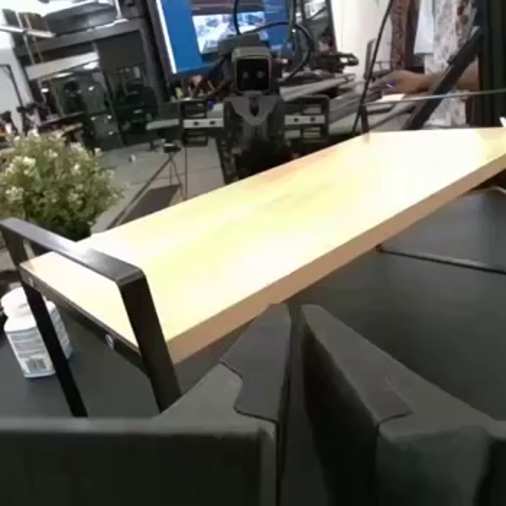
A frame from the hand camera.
> What forward distance along the tool axis separates the fingertips from the white bottle at <22, 333>? A rough figure will do.
0.30 m
> Relative to the gripper's current aim, how far over and up or down is the white bottle at <22, 333>? A rough figure will do.
left by 0.23 m, down by 0.17 m
